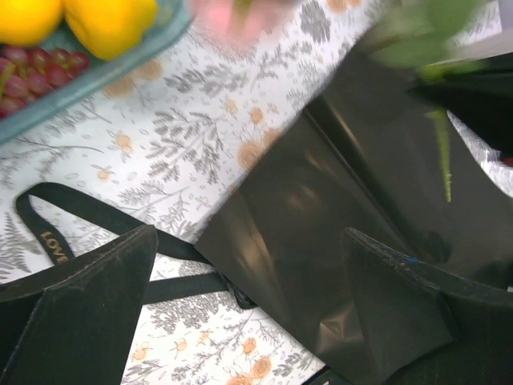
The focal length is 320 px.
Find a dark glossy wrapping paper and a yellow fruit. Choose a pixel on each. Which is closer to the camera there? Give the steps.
Dark glossy wrapping paper: at (355, 164), depth ~ 49.2 cm
Yellow fruit: at (109, 27), depth ~ 26.9 cm
Comparison: 26.9 < 49.2
Closer to the camera: yellow fruit
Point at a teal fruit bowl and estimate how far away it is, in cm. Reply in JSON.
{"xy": [171, 26], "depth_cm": 28.0}
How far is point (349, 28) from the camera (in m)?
0.491
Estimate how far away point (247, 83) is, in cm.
40.7
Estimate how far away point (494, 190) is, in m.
0.664
